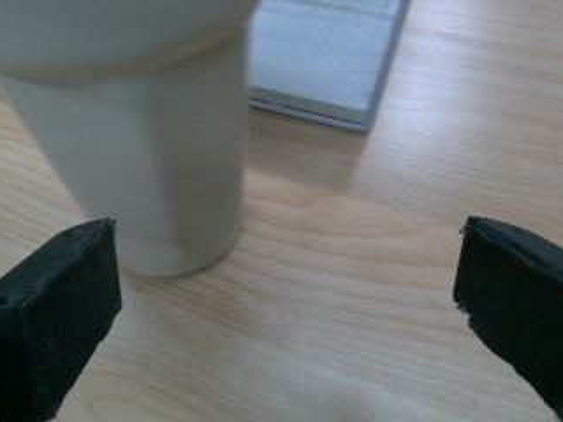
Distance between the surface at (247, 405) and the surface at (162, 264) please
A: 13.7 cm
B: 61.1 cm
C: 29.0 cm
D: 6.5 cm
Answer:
D: 6.5 cm
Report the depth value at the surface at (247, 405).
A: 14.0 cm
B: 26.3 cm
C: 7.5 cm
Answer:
A: 14.0 cm
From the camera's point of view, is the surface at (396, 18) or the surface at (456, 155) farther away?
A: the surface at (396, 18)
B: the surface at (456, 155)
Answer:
A: the surface at (396, 18)
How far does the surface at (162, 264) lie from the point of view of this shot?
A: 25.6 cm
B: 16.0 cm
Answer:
B: 16.0 cm
